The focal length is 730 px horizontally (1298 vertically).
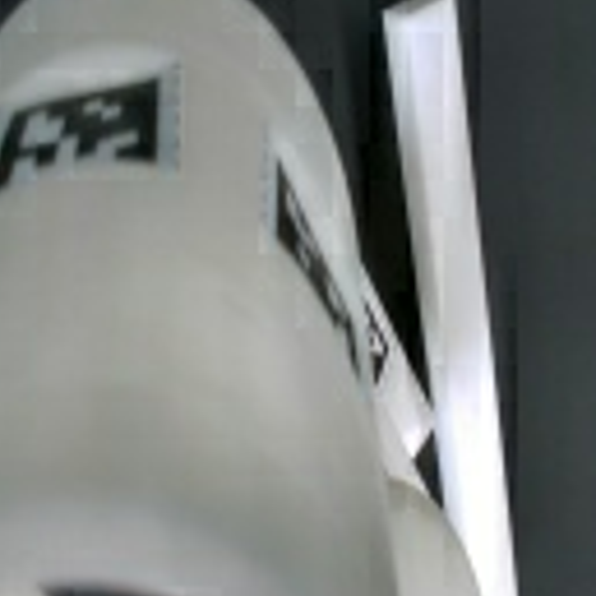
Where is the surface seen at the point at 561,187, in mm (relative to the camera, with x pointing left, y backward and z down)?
(-122, -332, -29)

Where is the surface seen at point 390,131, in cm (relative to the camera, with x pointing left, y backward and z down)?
(-4.0, -31.4, -4.0)

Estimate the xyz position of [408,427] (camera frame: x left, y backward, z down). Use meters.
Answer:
(-0.049, -0.318, 0.032)

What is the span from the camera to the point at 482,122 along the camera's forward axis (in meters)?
0.321

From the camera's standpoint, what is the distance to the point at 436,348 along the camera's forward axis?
12.10 inches

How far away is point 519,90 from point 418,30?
69mm

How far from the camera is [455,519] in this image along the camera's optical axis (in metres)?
0.324

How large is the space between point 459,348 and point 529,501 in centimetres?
8.4

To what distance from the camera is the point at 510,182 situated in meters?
0.327

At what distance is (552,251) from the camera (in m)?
0.336

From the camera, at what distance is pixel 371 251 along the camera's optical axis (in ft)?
1.051

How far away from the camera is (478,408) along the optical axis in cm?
30.5

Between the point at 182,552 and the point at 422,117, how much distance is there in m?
0.228

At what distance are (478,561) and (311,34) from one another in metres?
0.147

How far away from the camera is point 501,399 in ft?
1.123

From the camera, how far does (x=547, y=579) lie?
0.361 meters
